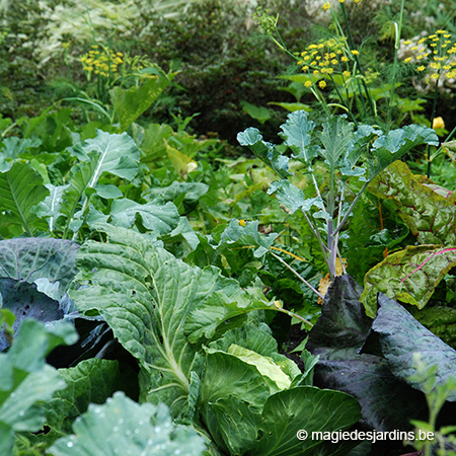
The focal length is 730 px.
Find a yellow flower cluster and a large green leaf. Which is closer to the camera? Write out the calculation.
Yellow flower cluster: pixel (326, 60), depth ≈ 190.7 cm
Large green leaf: pixel (146, 306), depth ≈ 124.7 cm
Depths: 124.7 < 190.7
Answer: large green leaf
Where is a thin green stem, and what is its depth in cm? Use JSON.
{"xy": [432, 122], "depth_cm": 184.4}
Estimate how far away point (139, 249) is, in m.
1.28
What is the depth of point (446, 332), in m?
1.38
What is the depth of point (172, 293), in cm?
128.6
